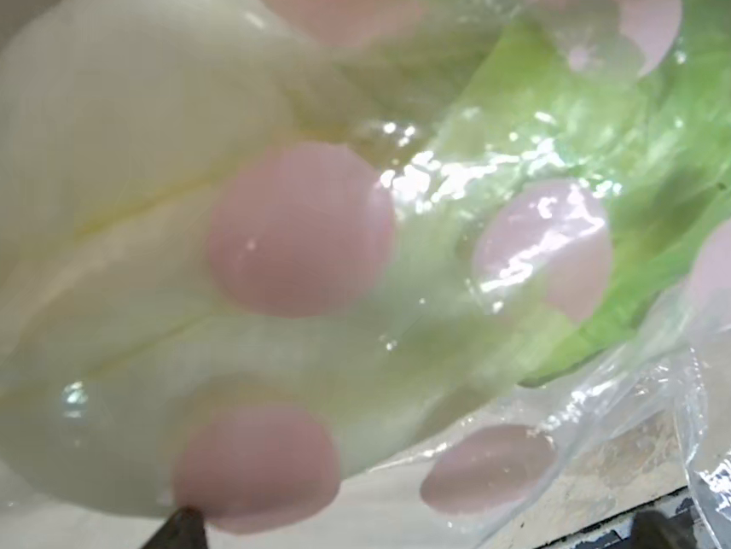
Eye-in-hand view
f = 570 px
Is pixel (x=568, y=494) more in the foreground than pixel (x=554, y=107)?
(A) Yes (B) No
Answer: B
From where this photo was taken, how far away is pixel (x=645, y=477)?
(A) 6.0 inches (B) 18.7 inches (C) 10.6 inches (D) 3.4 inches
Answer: C
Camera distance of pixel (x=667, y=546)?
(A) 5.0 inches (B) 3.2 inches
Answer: B
